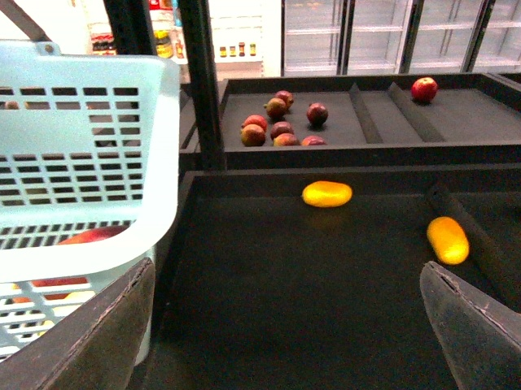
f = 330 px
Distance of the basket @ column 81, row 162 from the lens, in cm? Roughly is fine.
Somewhere near 39 cm.
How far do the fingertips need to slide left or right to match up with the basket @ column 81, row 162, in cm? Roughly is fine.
It's 23 cm left.
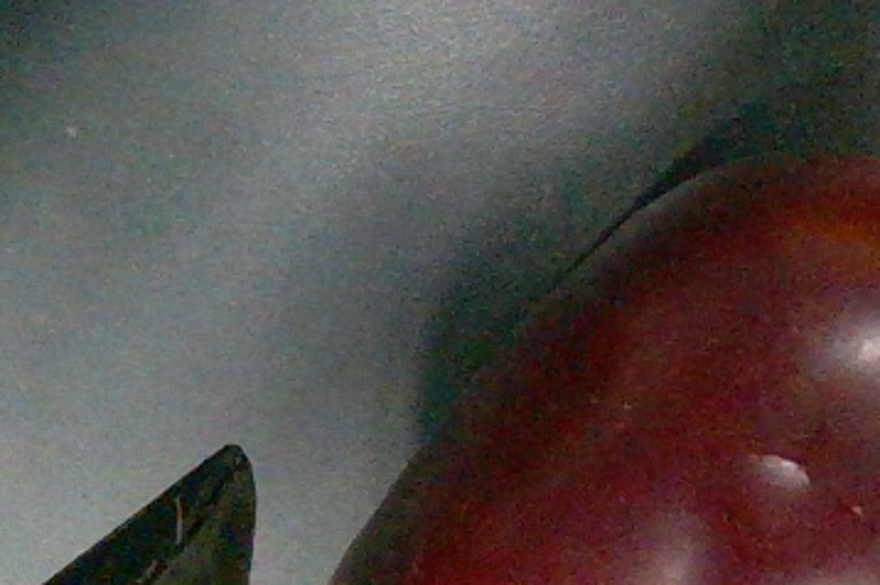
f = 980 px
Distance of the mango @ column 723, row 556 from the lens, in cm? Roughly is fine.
Somewhere near 8 cm.
